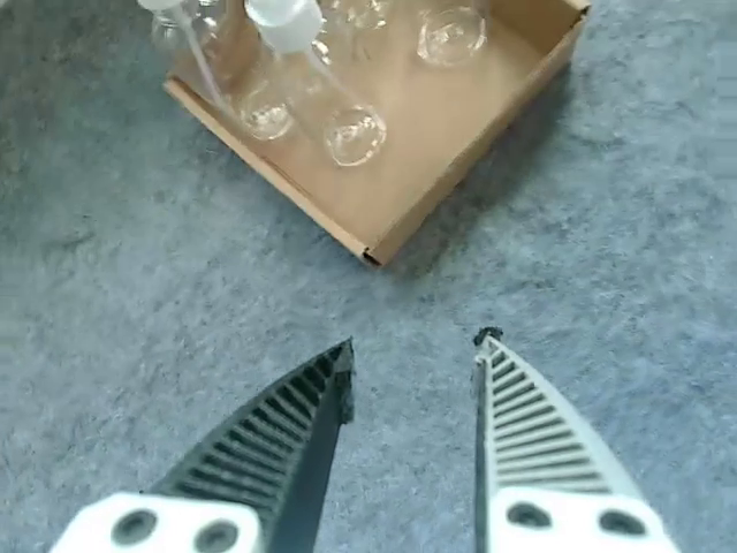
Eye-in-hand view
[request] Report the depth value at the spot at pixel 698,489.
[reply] 232mm
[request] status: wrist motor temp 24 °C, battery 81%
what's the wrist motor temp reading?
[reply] 24 °C
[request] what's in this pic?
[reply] A two-finger gripper over a mottled blue-grey surface, with an open cardboard box of clear containers ahead of it.
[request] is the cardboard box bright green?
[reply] No, the box is brown.
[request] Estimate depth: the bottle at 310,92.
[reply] 296mm
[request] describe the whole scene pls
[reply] The view looks down on a mottled blue-grey surface, with two ribbed gripper fingers, one dark and one light, coming in from the bottom. Near the top is an open brown cardboard box holding several clear containers, at least one with a white cap. The space between the fingertips is empty.
